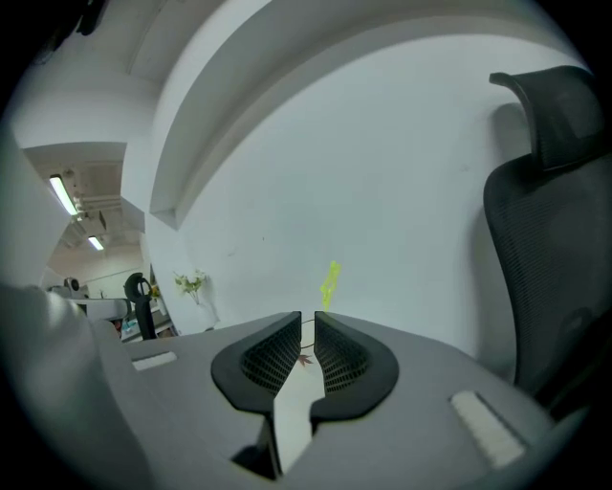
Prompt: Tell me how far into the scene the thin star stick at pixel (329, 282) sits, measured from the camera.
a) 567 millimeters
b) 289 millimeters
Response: b) 289 millimeters

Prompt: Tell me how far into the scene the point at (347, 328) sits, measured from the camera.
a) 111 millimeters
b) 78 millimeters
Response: b) 78 millimeters

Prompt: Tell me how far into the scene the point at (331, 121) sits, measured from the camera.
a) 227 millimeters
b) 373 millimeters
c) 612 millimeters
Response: a) 227 millimeters

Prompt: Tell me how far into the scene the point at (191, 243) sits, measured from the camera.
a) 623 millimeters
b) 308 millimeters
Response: a) 623 millimeters

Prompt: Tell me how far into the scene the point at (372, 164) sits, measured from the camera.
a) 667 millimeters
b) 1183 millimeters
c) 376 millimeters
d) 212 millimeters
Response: d) 212 millimeters

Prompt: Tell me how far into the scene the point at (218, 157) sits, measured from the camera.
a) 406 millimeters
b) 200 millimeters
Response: a) 406 millimeters

